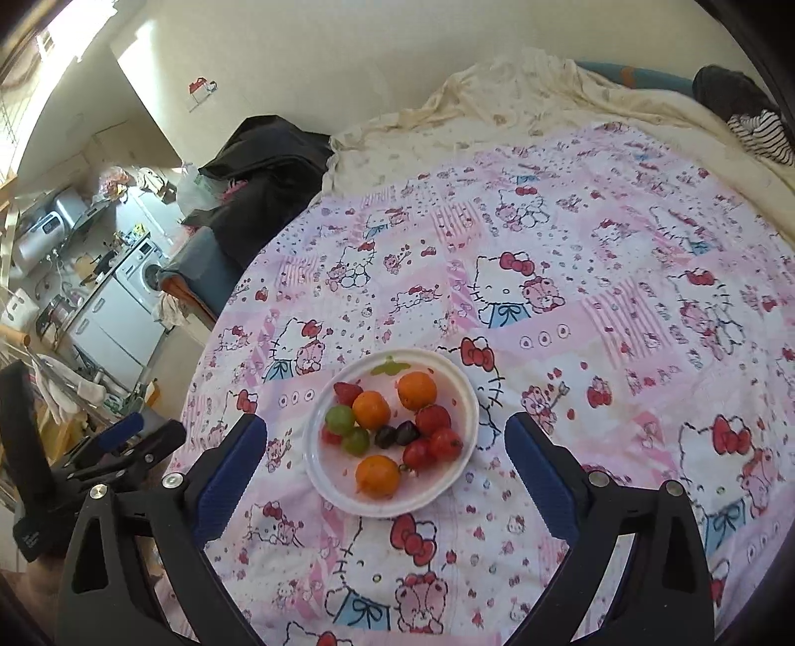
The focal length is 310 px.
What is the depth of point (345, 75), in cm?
112.3
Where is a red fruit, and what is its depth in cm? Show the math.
Pixel: (432, 418)
Edge pixels: (417, 427), (447, 412)
Span in the image = sqrt((447 - 417)**2 + (427 - 412)**2) = 34 px
True span ~ 3.4 cm
Distance from the camera = focal length * true span / span in the image = 310 * 3.4 / 34 = 31.0 cm
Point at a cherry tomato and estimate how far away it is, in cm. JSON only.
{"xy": [445, 447], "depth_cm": 26.2}
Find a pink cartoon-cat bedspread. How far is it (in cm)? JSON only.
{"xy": [602, 290], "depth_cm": 29.2}
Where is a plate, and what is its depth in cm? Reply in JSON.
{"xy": [329, 467], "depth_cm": 31.5}
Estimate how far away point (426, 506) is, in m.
0.252
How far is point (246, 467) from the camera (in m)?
0.093
